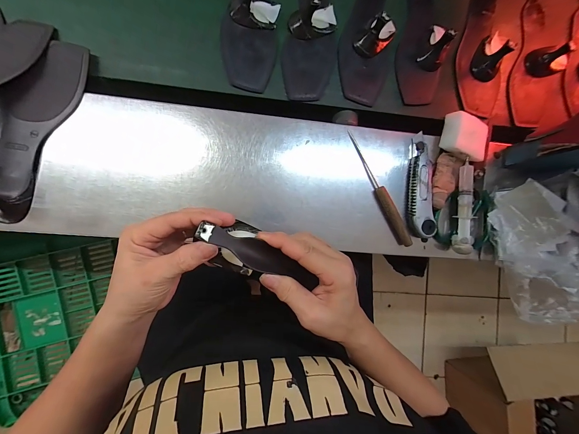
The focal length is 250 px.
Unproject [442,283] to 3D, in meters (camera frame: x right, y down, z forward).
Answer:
(0.807, 0.351, 1.346)

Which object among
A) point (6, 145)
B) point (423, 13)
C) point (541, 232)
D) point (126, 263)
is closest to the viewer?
point (126, 263)

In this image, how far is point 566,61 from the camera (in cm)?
47.4

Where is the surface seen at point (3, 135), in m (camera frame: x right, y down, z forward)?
(-0.377, -0.108, 0.336)

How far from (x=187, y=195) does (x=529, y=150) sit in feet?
1.711

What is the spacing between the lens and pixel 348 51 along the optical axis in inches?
16.62

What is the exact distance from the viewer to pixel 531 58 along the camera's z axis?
1.530ft

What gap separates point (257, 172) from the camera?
378 mm

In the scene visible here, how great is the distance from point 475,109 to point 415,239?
26.1cm

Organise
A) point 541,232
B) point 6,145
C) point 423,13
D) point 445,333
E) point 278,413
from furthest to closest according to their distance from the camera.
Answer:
point 445,333 > point 423,13 > point 541,232 > point 6,145 > point 278,413

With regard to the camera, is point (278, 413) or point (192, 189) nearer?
point (278, 413)

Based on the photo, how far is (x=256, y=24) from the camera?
39.9cm

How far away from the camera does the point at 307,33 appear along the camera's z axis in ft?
1.328

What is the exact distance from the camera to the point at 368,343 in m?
0.267

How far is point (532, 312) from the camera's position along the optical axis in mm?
404

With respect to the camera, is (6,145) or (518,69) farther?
(518,69)

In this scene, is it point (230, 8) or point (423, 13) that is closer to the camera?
point (230, 8)

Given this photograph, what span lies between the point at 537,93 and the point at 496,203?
0.257 meters

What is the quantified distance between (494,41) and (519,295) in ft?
1.458

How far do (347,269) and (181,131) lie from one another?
300mm

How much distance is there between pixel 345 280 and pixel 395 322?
3.974 ft

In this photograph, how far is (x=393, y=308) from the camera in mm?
1264

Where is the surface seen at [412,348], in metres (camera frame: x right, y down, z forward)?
(0.608, 0.650, 1.258)
